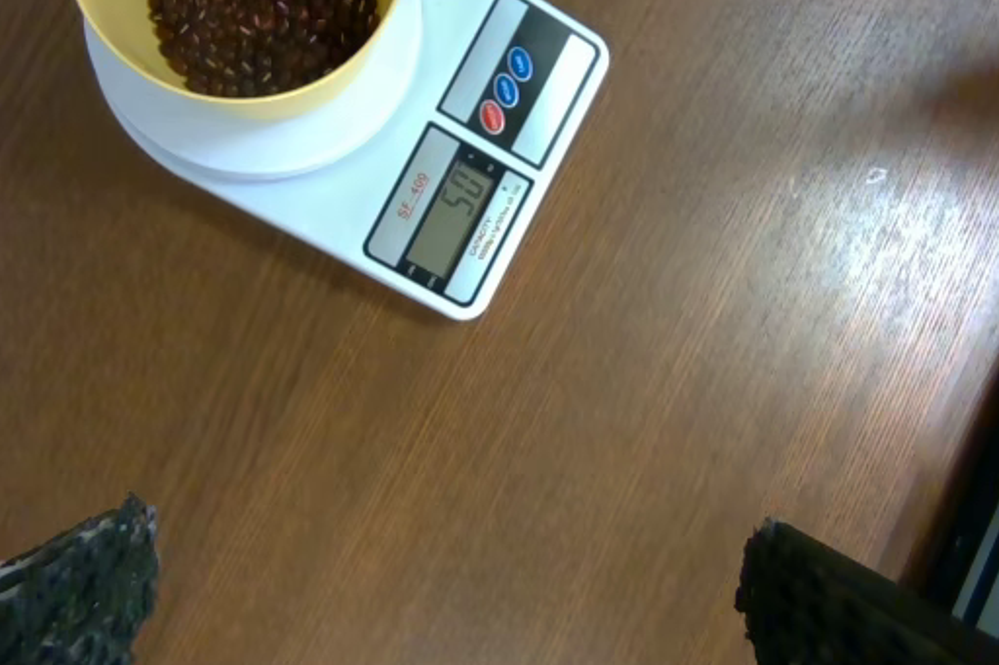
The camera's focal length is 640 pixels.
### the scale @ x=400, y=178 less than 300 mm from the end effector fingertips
Yes.

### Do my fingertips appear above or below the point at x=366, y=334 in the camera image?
Below.

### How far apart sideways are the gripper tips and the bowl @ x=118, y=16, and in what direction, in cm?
Left: 12.8 cm.

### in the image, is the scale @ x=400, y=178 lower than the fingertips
No.

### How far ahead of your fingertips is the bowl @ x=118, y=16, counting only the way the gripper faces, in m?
~0.191 m.

